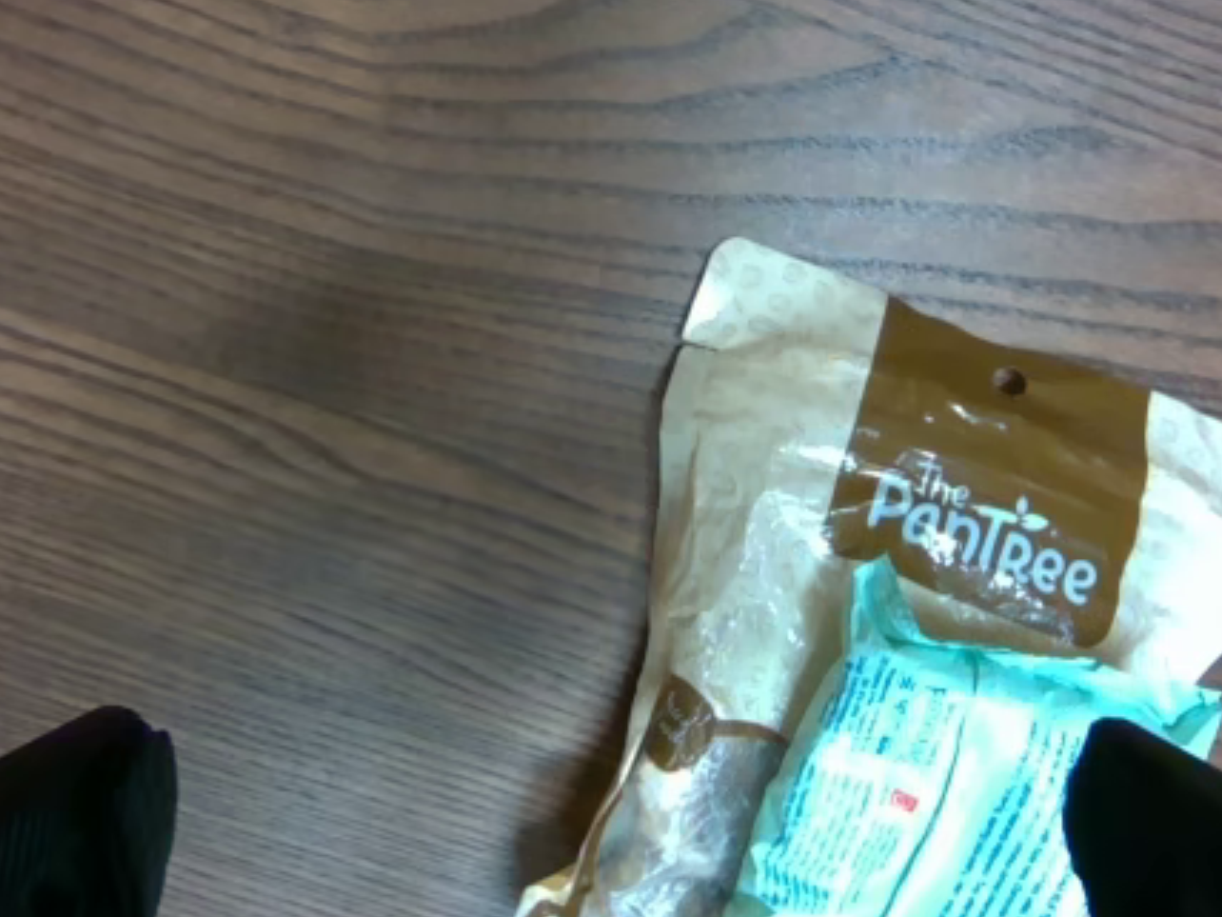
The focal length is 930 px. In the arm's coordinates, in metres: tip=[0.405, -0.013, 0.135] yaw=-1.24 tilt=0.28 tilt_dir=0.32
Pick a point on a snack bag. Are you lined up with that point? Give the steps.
Snack bag: at (1066, 507)
Spot straight below the gripper: (599, 474)
Error right in the picture ≈ 0.105 m
Error up in the picture ≈ -0.001 m
Picture right, in the arm's axes = (cos(yaw), sin(yaw)) = (cos(-1.24), sin(-1.24)) = (0.325, -0.946)
Picture up, in the arm's axes = (-sin(yaw), cos(yaw)) = (0.946, 0.325)
Move = error right × picture right + error up × picture up = 0.105 × (0.325, -0.946) + (-0.001) × (0.946, 0.325) = (0.033, -0.100) m
Goal = tip + move = (0.405, -0.013) + (0.033, -0.100) = (0.438, -0.113) m
Distance to move = √(0.033² + (-0.100)²) = 0.105 m
Lined up (within 0.02 m)? 0.105 ≥ 0.02, so no
